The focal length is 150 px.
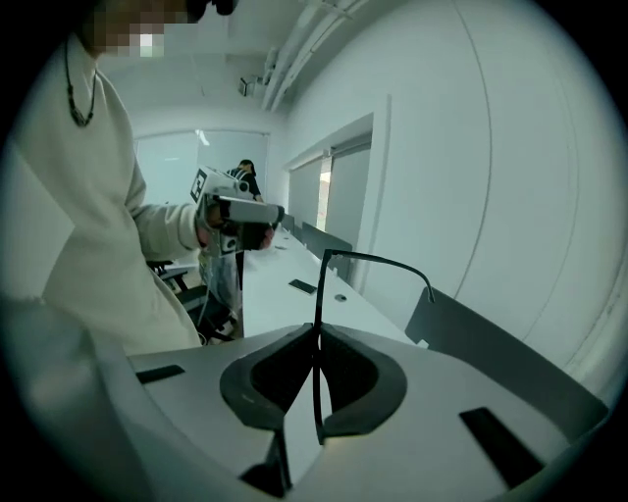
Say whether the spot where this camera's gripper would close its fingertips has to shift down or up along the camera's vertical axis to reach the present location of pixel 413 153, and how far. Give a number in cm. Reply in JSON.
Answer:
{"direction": "up", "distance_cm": 48.5}

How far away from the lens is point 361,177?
1.02 metres

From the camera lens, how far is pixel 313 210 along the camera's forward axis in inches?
67.02

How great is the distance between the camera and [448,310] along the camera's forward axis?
348 mm

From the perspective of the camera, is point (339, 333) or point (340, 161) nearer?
point (339, 333)

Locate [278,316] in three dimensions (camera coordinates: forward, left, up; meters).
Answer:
(0.597, 0.161, -0.283)

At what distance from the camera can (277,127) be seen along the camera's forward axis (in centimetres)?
191.2

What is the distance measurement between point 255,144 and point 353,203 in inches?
75.56

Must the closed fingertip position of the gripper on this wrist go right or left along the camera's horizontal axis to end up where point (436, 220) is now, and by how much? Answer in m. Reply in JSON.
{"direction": "right", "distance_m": 0.482}

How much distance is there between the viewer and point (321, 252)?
112.4 cm

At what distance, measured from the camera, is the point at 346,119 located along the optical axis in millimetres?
813

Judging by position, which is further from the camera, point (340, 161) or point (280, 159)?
point (280, 159)

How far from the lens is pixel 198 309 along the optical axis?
71.0cm

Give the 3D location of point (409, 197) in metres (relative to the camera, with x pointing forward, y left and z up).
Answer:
(0.576, -0.419, 0.236)

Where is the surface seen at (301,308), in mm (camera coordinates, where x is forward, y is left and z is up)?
(659, 65, -269)

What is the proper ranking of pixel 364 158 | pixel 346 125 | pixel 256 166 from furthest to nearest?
pixel 256 166, pixel 364 158, pixel 346 125

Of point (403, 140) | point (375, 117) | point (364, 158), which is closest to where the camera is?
point (403, 140)

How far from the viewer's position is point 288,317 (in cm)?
59.8

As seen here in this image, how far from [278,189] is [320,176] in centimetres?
107.0

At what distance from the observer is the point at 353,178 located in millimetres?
1093

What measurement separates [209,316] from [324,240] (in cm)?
97.4

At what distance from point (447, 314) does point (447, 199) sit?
1.346ft

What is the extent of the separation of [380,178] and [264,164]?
2.06 meters

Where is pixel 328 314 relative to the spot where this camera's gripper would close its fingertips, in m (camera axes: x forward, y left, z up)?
(0.528, -0.063, -0.234)

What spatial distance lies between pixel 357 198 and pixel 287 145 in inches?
65.42

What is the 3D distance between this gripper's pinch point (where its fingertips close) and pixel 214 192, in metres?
0.24

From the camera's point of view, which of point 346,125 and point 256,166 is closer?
point 346,125
